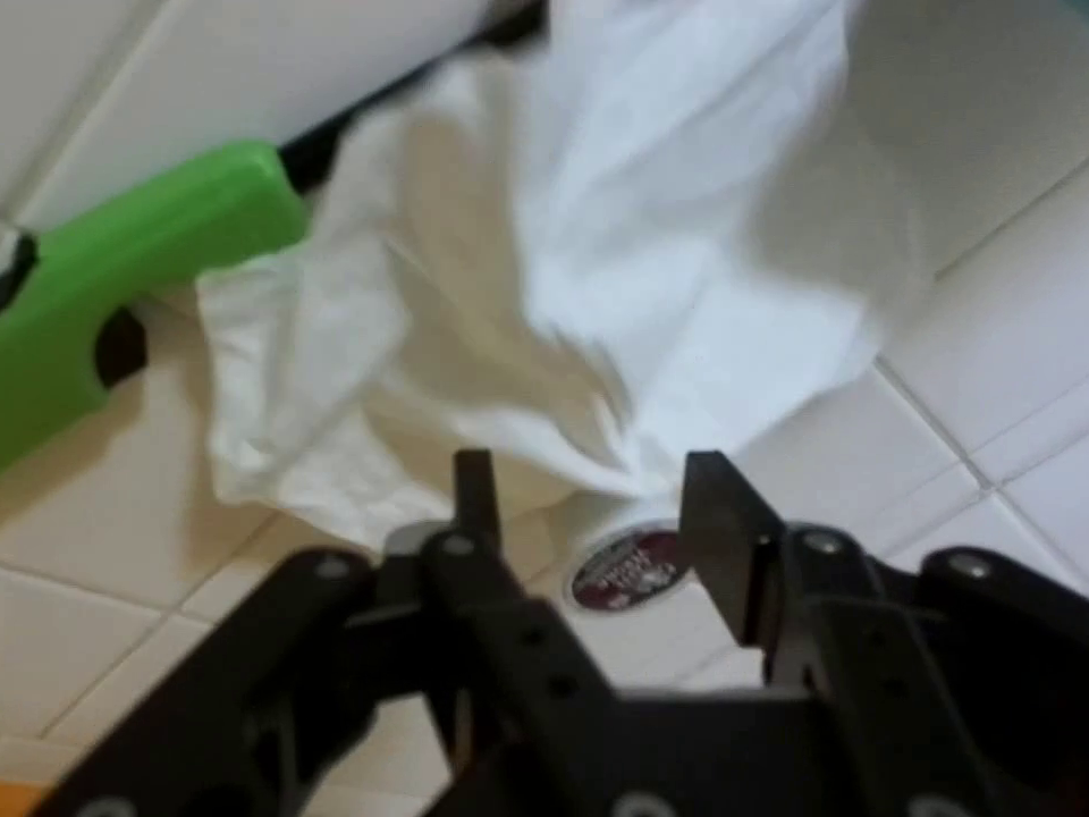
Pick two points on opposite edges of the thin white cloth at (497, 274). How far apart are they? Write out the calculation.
Physical size ≈ 18.9 cm
Opposite edges: (205, 324), (909, 205)
Size in the image = √((909 − 205)² + (324 − 205)²) = 714 px
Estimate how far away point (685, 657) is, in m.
0.405
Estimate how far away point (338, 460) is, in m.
0.216
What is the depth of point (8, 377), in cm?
18.1
